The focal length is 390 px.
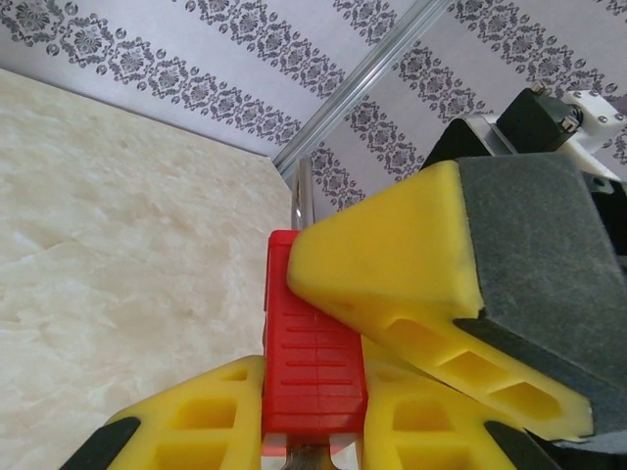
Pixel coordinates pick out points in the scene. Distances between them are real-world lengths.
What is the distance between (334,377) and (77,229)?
369 mm

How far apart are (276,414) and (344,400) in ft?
0.04

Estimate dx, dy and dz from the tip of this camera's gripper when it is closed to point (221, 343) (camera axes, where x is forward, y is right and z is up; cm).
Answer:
(30.8, -8.9, -7.5)

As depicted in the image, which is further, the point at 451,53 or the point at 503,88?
the point at 451,53

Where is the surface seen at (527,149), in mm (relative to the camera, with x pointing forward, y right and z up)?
(139, 80, 32)

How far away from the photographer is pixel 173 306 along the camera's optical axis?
0.39 metres

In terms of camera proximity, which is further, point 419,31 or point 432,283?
point 419,31

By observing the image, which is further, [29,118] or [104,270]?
[29,118]

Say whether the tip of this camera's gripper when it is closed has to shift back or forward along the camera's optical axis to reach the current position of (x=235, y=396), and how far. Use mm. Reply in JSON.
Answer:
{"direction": "back", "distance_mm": 22}

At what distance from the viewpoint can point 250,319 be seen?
45.6 centimetres

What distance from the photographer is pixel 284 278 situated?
0.286 feet

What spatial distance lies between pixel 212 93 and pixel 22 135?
30.9 cm

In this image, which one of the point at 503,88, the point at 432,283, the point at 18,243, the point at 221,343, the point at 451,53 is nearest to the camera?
the point at 432,283

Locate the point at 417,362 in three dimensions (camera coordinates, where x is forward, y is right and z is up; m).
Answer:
(0.077, 0.022, -0.025)

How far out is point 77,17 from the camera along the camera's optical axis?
0.45 meters

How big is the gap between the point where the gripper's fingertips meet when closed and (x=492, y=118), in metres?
0.12

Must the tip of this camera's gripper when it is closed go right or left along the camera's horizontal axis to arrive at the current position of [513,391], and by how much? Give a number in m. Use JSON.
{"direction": "right", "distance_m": 0.038}

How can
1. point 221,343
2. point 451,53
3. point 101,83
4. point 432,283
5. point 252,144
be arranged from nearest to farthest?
point 432,283
point 221,343
point 101,83
point 451,53
point 252,144

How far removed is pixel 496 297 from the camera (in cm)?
6.0

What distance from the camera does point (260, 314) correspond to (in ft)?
1.56

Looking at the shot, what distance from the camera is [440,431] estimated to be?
0.07m

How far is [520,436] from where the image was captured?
0.06 metres

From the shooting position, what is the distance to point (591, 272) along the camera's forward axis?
6.6 cm

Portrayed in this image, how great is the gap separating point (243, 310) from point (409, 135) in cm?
47.7

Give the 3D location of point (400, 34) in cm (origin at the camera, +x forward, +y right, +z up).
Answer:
(72.6, 17.7, 38.6)

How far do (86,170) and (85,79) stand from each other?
0.543ft

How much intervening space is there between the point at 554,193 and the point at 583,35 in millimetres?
701
